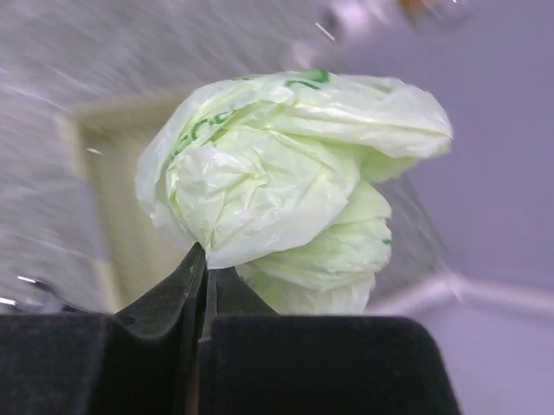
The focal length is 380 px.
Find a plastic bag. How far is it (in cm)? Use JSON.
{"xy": [264, 159], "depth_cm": 12.2}
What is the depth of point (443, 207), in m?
0.562
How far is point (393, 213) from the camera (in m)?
0.568
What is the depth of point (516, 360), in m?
0.447
